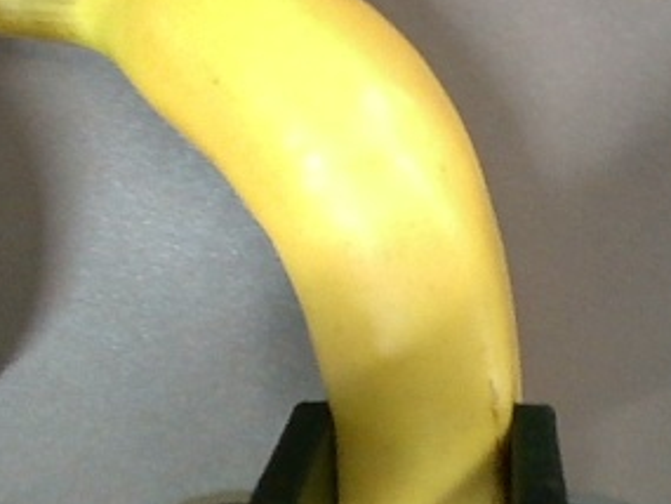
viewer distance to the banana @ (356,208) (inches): 6
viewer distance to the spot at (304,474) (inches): 6
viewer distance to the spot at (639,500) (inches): 7
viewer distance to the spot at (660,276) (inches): 7
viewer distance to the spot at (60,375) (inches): 8
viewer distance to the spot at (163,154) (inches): 7
